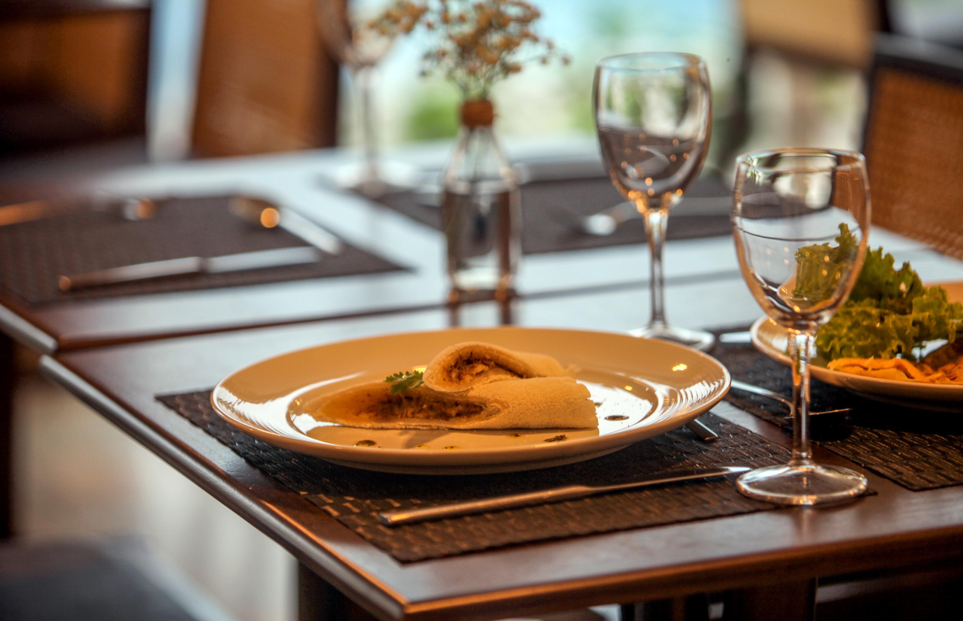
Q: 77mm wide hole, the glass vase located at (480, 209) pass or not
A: yes
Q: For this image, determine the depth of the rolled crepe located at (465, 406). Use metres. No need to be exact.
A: 0.95m
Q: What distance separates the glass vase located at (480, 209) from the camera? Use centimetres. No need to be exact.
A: 135cm
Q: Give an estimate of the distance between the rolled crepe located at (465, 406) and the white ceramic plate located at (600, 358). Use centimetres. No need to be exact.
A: 14cm
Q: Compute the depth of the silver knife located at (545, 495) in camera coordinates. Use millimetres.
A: 878mm
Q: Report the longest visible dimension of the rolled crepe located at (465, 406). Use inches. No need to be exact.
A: 6in
